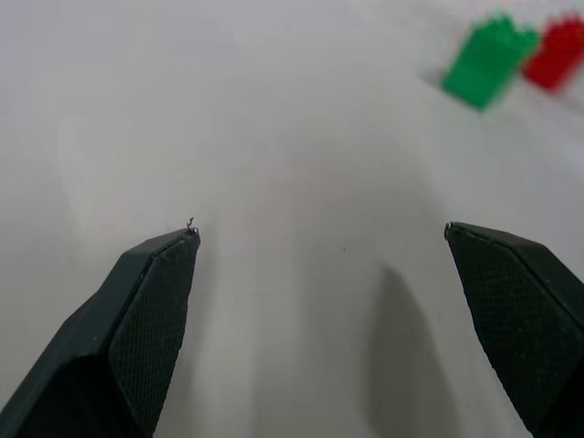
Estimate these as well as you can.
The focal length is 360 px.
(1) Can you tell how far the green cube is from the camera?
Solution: 0.18 metres
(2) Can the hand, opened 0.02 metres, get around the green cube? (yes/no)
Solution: no
